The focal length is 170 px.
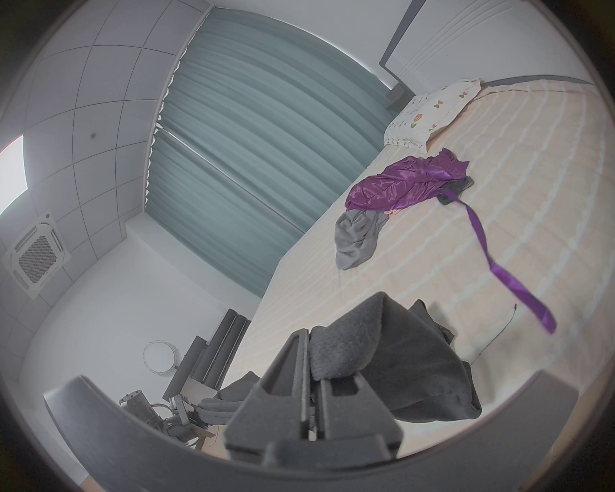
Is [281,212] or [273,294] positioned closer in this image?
[273,294]

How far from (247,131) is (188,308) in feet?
8.775

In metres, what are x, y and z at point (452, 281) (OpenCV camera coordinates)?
(0.244, 0.059, 0.221)

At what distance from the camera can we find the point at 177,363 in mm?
1701

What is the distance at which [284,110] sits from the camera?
1287 millimetres

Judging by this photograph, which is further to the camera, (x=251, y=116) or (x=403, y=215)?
(x=251, y=116)

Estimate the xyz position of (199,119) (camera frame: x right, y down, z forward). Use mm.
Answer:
(-1225, -1441, 1381)

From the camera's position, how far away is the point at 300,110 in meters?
1.274

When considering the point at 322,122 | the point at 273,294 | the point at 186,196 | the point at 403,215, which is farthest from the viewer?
the point at 186,196

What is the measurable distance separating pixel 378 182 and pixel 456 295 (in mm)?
423

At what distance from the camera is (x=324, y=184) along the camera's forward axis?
164.0 centimetres

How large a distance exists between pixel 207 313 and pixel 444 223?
3100 millimetres

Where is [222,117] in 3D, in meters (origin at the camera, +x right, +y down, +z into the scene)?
(-0.902, -1.370, 1.365)

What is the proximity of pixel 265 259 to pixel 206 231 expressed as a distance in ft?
3.293

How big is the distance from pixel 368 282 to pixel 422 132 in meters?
0.650

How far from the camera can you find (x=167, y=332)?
1.861 m

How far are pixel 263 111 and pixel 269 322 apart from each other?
1.794 meters

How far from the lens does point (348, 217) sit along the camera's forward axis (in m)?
0.535

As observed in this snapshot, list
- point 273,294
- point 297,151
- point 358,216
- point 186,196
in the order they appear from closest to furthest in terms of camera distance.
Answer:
point 358,216 < point 273,294 < point 297,151 < point 186,196

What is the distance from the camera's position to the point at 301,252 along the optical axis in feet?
4.106

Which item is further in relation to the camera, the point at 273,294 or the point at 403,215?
the point at 273,294

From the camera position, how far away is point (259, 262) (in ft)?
7.893

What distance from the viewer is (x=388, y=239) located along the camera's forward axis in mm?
450
